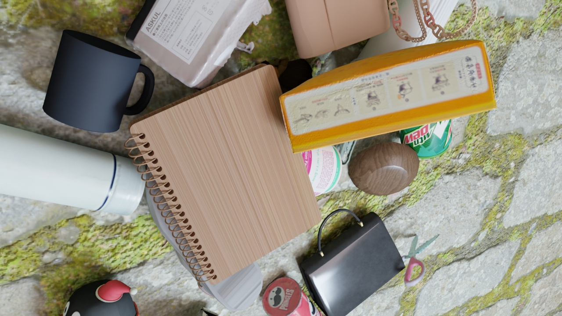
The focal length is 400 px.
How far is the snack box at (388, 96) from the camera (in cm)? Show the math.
Endpoints: (283, 118), (490, 70)
Actual span ≈ 23.6 cm
Apparent span = √((490 - 283)² + (118 - 70)²) = 212 px
Depth = focal length × actual span / apparent span = 400 × 23.6 / 212 = 44.5 cm
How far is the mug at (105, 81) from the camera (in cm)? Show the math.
Endpoints: (51, 72), (150, 99)
Actual span ≈ 10.4 cm
Apparent span = √((150 - 51)² + (99 - 72)²) = 103 px
Depth = focal length × actual span / apparent span = 400 × 10.4 / 103 = 40.4 cm
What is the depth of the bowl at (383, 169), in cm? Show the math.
Endpoints: (348, 168), (418, 168)
Actual span ≈ 11.6 cm
Apparent span = 418 - 348 = 70 px
Depth = focal length × actual span / apparent span = 400 × 11.6 / 70 = 66.3 cm
